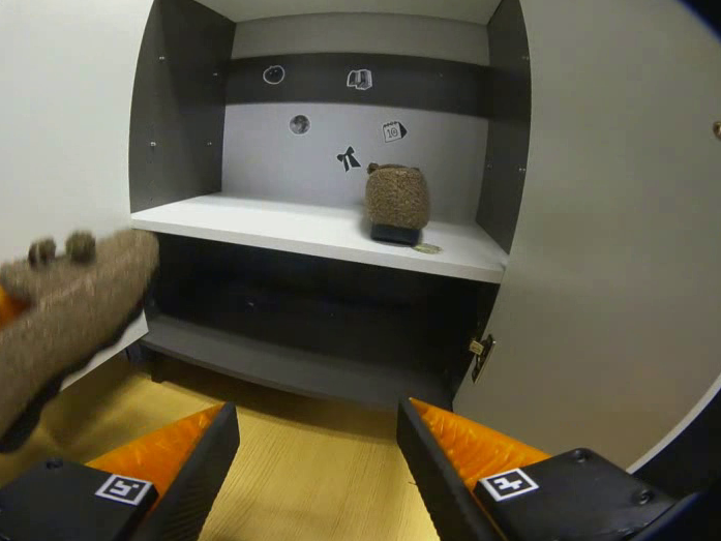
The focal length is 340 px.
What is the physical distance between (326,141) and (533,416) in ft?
1.795

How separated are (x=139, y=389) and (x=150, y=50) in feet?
2.027

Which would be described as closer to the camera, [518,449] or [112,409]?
[518,449]

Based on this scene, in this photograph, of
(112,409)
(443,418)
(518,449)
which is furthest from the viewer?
(112,409)

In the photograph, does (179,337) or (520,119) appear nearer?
(520,119)

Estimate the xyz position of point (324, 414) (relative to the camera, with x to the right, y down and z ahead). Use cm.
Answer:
(-5.0, 25.7, 47.3)

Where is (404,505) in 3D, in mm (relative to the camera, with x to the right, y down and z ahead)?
(71, 338, 317)

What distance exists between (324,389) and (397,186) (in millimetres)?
277

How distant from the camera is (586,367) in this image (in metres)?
0.156

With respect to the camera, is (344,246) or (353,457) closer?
(344,246)

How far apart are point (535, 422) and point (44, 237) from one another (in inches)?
19.12

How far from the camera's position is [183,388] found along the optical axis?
468 millimetres

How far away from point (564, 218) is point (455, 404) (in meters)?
0.265

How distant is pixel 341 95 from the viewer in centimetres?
50.7

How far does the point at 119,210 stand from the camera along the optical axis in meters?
0.335

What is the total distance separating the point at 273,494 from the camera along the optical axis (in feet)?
1.027

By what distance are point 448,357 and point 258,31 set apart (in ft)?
2.453

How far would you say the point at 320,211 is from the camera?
1.612ft

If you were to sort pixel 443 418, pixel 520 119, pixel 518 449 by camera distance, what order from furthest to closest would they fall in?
pixel 520 119 > pixel 443 418 > pixel 518 449

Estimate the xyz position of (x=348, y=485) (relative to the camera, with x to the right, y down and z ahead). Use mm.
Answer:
(-4, 319, 346)

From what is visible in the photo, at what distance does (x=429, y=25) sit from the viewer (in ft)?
1.407

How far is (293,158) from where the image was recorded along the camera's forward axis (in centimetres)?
56.3

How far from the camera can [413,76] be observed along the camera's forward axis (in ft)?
1.565
